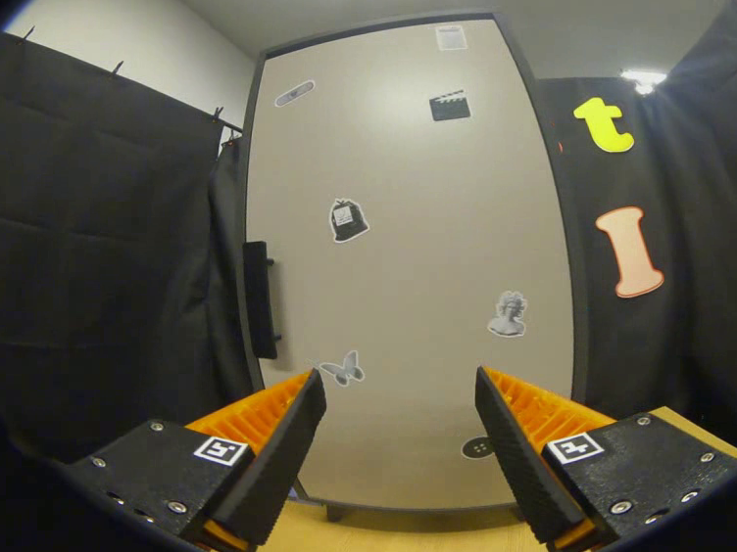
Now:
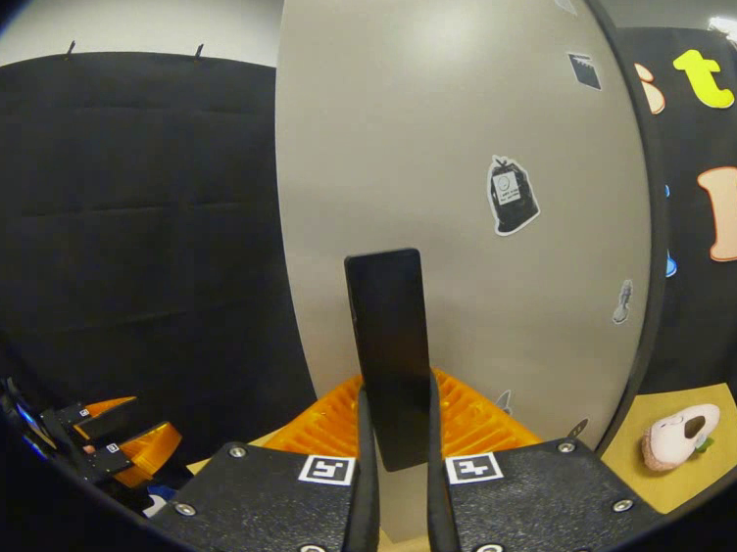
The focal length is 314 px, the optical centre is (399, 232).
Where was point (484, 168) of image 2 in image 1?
[329, 206]
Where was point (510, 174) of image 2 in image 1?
[346, 208]
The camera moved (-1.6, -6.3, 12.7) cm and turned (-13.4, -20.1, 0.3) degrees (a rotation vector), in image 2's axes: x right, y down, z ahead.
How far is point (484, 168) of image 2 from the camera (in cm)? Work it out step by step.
In image 1: (329, 206)
Lens distortion: too large to triangulate
Depth by eye ≈ 17.5 cm
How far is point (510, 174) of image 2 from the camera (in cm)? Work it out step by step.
In image 1: (346, 208)
Lens distortion: too large to triangulate
Depth by eye ≈ 17.9 cm
